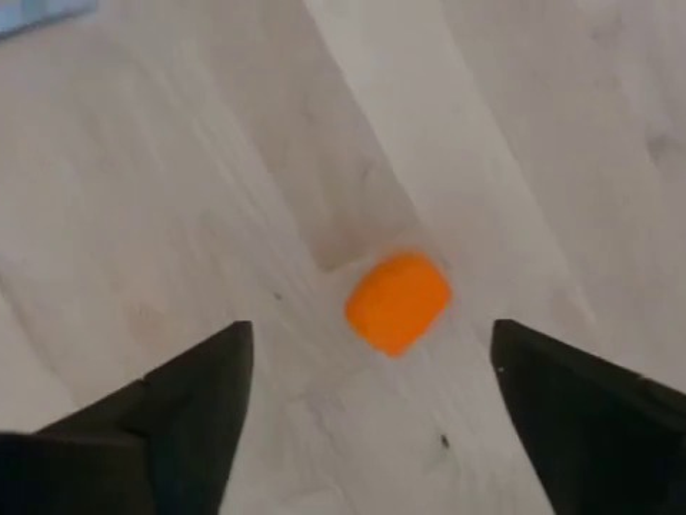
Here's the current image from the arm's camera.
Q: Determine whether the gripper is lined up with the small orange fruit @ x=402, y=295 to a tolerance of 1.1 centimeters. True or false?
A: false
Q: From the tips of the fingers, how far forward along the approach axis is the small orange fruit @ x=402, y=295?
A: 2.5 inches
